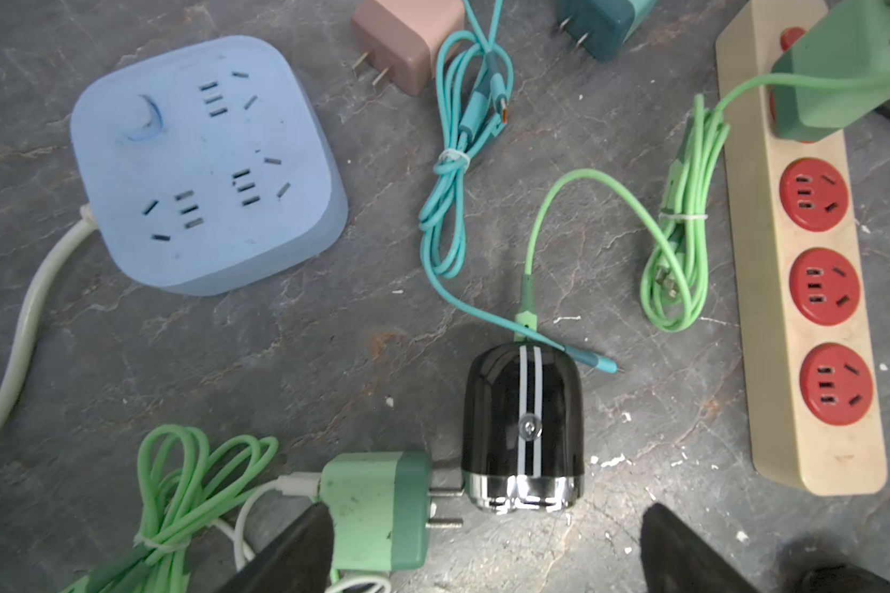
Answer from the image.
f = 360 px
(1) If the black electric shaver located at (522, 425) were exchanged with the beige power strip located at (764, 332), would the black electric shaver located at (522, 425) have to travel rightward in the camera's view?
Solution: Yes
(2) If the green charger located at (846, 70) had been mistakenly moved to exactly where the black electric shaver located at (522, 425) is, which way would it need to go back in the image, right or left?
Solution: Right
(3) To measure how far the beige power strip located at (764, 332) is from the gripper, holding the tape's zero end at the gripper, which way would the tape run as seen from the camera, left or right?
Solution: Right
